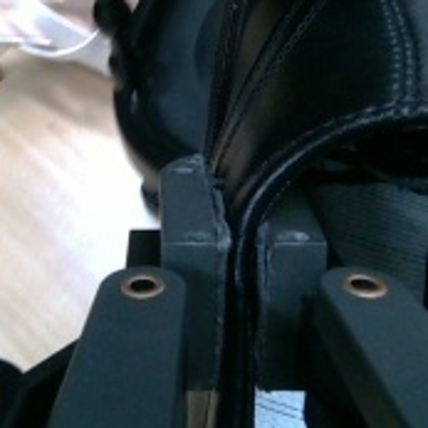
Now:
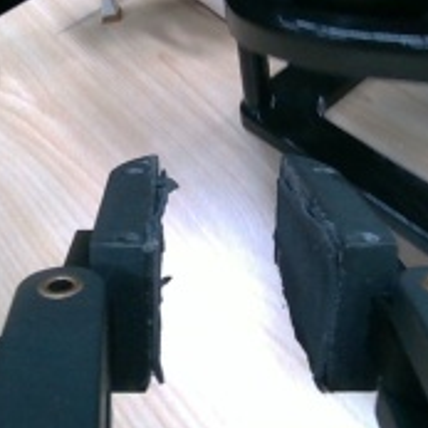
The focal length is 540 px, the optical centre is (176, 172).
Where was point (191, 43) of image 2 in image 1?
[82, 109]
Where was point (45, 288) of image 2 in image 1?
on the gripper
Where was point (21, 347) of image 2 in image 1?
on the gripper
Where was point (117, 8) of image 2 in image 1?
out of view
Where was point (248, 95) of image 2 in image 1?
[149, 184]
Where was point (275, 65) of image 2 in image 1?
hidden
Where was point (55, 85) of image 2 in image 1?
out of view
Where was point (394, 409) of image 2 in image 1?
on the gripper
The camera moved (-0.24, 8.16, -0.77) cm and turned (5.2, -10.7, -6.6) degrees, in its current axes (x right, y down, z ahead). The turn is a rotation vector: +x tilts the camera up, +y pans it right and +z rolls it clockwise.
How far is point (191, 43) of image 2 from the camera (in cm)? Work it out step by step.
Match in image 1: (82, 109)
Lens distortion: small
With the camera's turn undone = (82, 109) rotated by (-5.2, 10.7, 6.6) degrees = (189, 154)
Parallax in y = 154 - 43 = 111 px
Pixels from centre = 154 - 172 = -18 px
Depth = (focal length * move down - pixels from centre * move ahead) / parallax = (540 * 8.16 - (-18) * (-0.77)) / 111 = (4406.4 - 13.86) / 111 = 4392.54 / 111 = 39.6 cm
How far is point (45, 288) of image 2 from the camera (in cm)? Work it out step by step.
Match in image 1: it moves with the camera, so can't triangulate
Estimated depth ~ 7.0 cm
